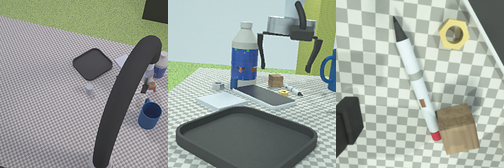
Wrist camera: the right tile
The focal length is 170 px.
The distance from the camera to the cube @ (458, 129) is 0.127 meters.
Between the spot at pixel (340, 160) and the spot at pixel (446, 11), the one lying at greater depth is the spot at pixel (340, 160).
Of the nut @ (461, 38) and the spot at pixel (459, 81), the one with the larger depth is the spot at pixel (459, 81).
